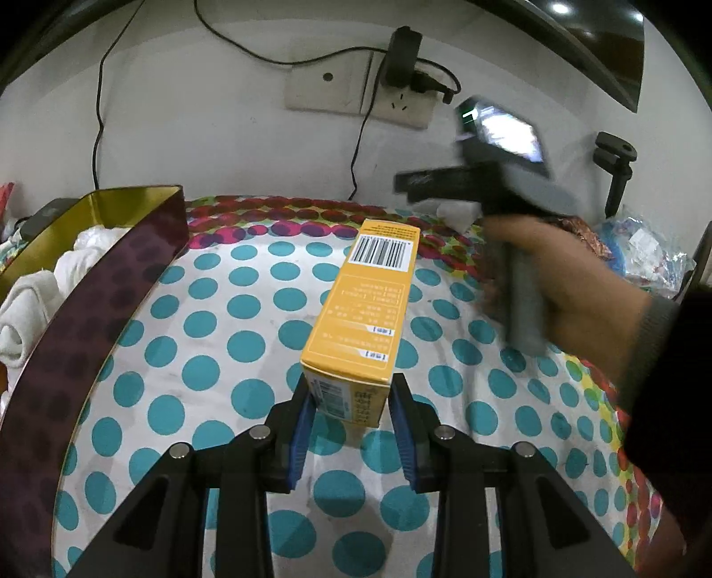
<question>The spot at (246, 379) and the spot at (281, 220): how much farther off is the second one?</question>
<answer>About 133 millimetres</answer>
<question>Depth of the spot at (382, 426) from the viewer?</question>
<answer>About 138 millimetres</answer>
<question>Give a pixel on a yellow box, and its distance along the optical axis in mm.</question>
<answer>(364, 319), 92 millimetres</answer>
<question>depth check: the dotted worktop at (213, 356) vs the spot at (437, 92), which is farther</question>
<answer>The spot at (437, 92)</answer>
